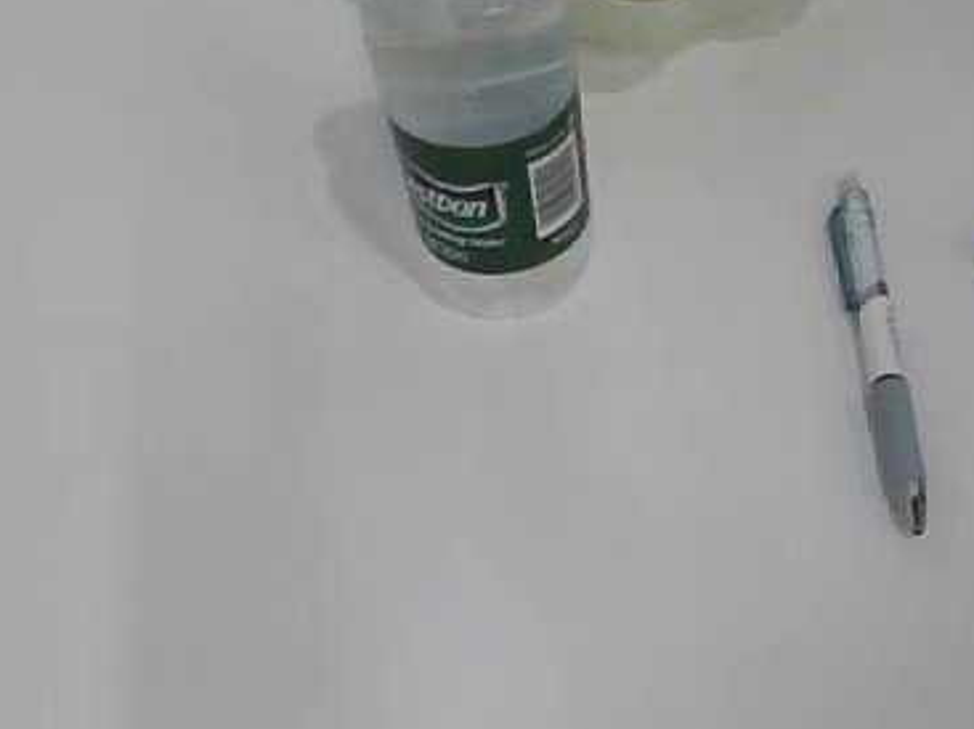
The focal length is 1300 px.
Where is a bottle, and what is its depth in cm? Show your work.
Position in the image: (468, 22)
Opposite edges: (395, 136), (579, 116)
Apparent size = sqrt((579 - 395)^2 + (136 - 116)^2) = 185 px
Actual size ≈ 5.4 cm
Depth = focal length * actual size / apparent size = 1300 * 5.4 / 185 = 37.9 cm
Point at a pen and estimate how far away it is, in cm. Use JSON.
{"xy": [853, 229], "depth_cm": 43.8}
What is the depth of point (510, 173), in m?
0.379
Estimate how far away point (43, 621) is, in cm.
37.8
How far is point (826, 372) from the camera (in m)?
0.417
